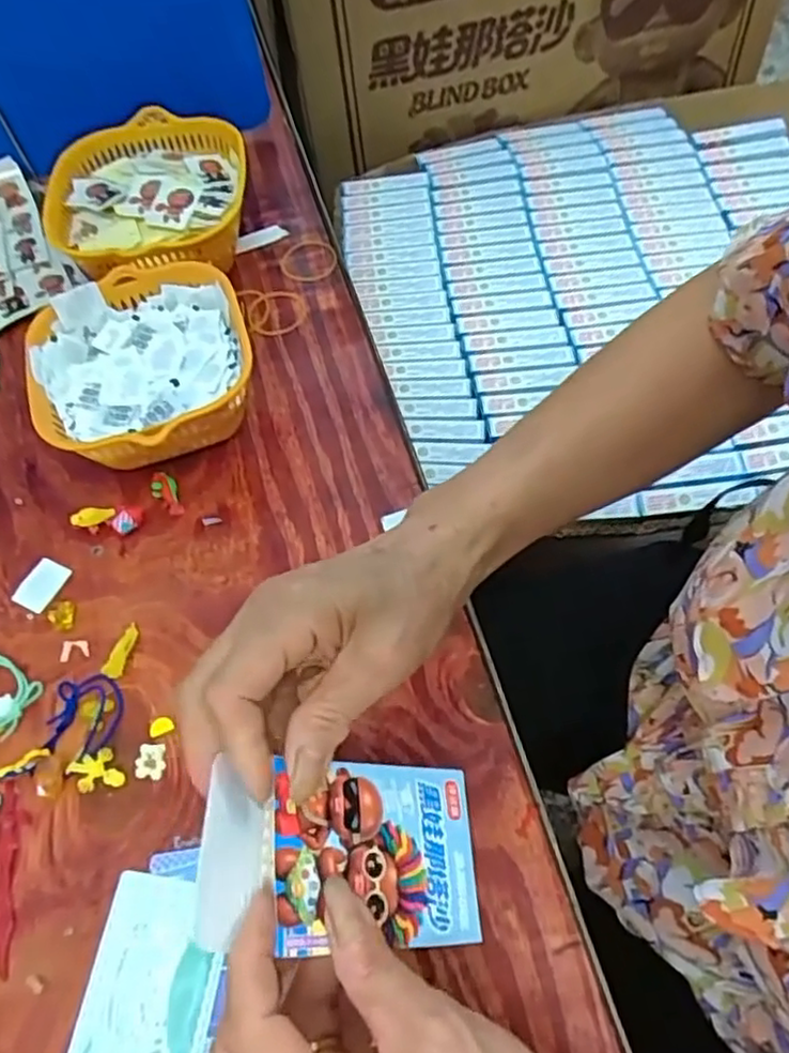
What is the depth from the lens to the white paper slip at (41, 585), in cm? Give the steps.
Edge pixels: (58, 563), (24, 609)
Physical size across the line of sight ≈ 3.6 cm
Size in the image = sqrt((58 - 24)^2 + (609 - 563)^2) = 57 px
Focal length ≈ 720 px
Depth = focal length * physical size / size in the image = 720 * 3.6 / 57 = 45.5 cm
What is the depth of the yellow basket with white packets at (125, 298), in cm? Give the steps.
Edge pixels: (25, 365), (253, 365)
Physical size across the line of sight ≈ 15.2 cm
Size in the image = 253 - 25 = 228 px
Depth = focal length * physical size / size in the image = 720 * 15.2 / 228 = 48.0 cm
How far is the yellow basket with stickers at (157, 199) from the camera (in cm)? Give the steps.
Edge pixels: (45, 193), (244, 193)
Physical size across the line of sight ≈ 15.5 cm
Size in the image = 244 - 45 = 199 px
Depth = focal length * physical size / size in the image = 720 * 15.5 / 199 = 56.1 cm
